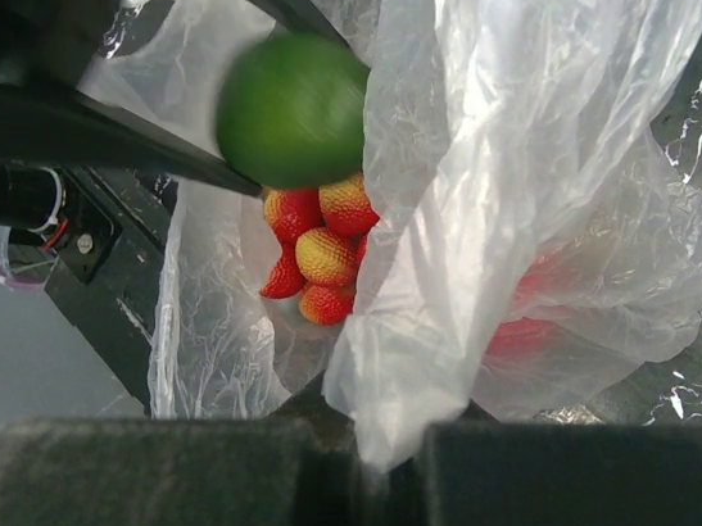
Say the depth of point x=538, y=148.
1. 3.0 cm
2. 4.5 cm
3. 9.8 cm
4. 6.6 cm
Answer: 3
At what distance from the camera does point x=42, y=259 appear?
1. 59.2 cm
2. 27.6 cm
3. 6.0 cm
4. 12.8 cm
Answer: 1
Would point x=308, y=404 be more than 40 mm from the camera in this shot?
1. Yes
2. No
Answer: 1
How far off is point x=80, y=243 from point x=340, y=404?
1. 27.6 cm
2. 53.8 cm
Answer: 2
